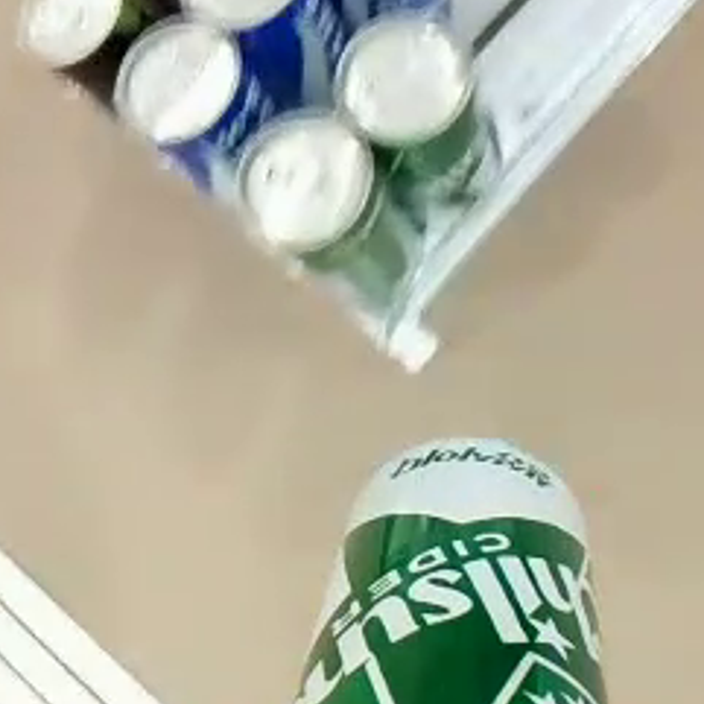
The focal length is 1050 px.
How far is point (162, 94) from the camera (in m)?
0.385
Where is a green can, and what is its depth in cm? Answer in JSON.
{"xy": [404, 80], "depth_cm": 37.3}
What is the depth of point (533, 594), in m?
0.145
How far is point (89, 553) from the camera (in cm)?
53.6
